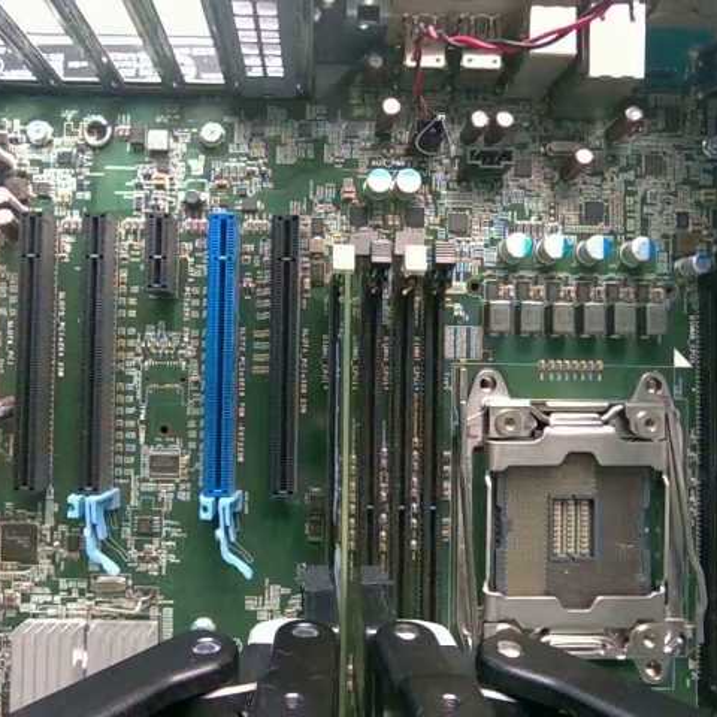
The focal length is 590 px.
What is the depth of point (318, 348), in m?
0.196
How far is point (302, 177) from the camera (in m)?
0.198
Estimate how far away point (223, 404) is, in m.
0.188
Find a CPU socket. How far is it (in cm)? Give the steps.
Position in the image: (577, 508)
Opposite edges: (457, 526), (681, 526)
Size in the image = 681 - 457 = 224 px
Real size ≈ 7.5 cm
Distance = focal length * real size / size in the image = 590 * 7.5 / 224 = 19.8 cm
